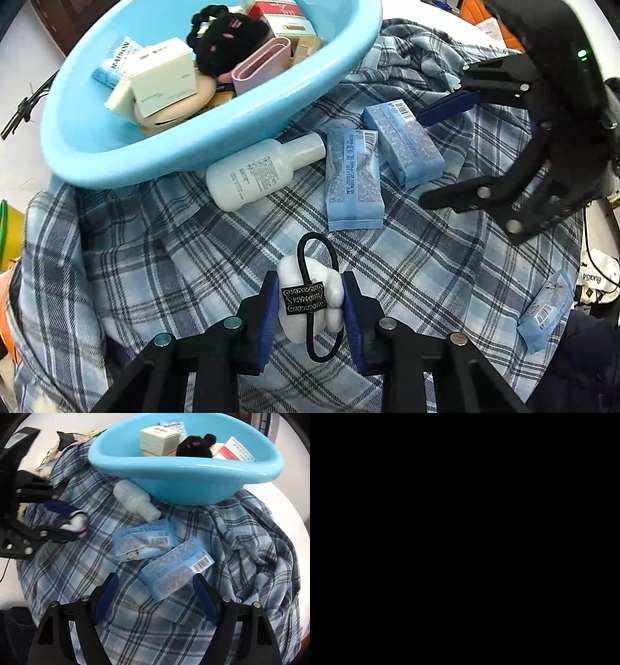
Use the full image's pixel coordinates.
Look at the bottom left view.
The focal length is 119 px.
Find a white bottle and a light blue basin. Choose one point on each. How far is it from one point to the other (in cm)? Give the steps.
White bottle: pixel (136, 500), depth ≈ 15.6 cm
Light blue basin: pixel (184, 473), depth ≈ 6.3 cm
Gap across the image ≈ 4.7 cm
Depth gap = 15.6 - 6.3 = 9.3 cm
Distance = √(gap across the image² + depth gap²) = √(4.7² + 9.3²) = 10.4 cm
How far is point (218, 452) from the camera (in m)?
0.113
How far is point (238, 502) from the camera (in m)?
0.142
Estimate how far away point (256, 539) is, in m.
0.101
